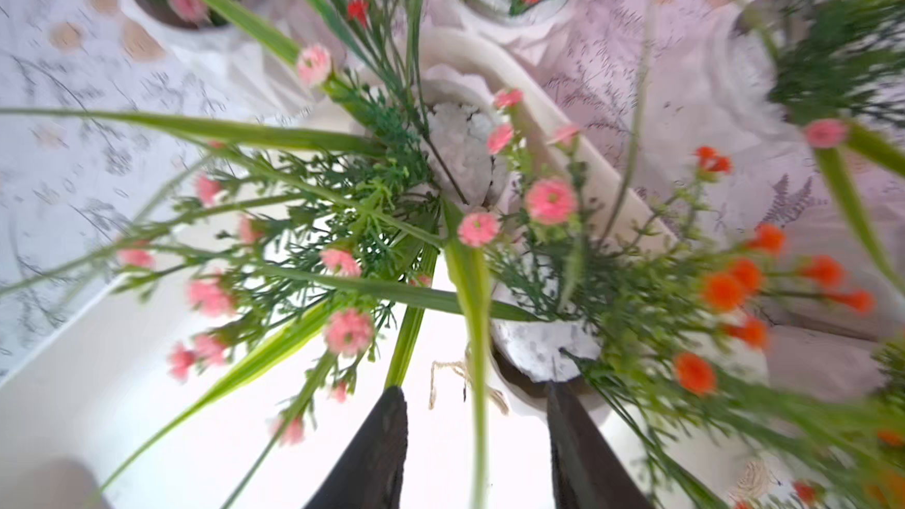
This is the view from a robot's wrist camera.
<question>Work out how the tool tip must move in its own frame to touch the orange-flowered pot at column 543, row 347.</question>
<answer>3.1 cm right / 3.8 cm down / 5.7 cm forward</answer>
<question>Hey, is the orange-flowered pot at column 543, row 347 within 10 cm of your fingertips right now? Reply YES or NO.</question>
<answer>YES</answer>
